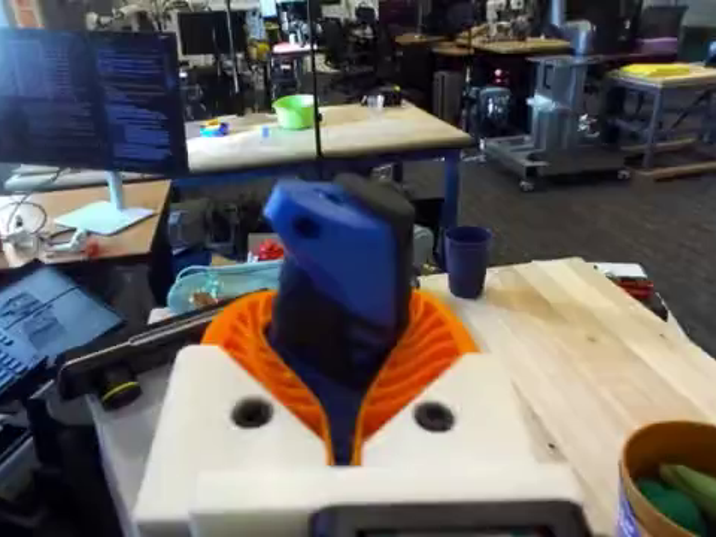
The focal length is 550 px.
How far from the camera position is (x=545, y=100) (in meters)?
3.912

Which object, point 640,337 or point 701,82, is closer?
point 640,337

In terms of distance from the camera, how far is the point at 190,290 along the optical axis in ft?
2.685

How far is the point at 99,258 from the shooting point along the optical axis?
48.60 inches

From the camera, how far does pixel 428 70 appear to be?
14.915 feet

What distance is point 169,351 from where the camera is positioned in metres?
0.280

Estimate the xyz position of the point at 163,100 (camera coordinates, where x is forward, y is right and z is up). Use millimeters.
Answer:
(1307, -478, 412)

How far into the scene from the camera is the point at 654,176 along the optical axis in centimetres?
369.8

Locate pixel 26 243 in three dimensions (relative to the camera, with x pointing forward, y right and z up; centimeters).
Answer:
(128.8, -81.2, 6.0)

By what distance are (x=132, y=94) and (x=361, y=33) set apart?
3754mm

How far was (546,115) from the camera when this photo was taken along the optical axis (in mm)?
3875

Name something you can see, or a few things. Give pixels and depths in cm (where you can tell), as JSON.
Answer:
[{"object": "orange bucket", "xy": [698, 446], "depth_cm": 49.9}, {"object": "screwdriver", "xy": [342, 284]}]

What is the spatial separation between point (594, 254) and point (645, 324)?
2135mm

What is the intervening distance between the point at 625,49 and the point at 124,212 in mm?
3771

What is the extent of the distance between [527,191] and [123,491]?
12.023 feet

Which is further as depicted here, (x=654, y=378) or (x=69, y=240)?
(x=69, y=240)

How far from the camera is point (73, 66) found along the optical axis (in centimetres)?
128.5

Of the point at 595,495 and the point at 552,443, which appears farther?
the point at 552,443
